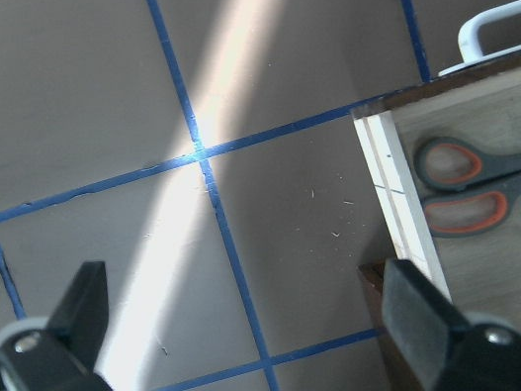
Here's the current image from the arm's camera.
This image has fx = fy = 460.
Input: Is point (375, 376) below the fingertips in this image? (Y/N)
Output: Y.
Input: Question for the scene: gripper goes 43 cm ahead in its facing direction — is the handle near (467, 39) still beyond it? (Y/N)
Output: N.
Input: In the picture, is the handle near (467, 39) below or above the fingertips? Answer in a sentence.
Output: In the picture, the handle near (467, 39) is above the fingertips.
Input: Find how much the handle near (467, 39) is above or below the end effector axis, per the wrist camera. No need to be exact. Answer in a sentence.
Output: For the arm to point straight at the handle near (467, 39), its up/down shift in the gripper's own frame is 8 cm up.
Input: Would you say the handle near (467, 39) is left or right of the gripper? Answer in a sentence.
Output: The handle near (467, 39) is positioned to the gripper's right.
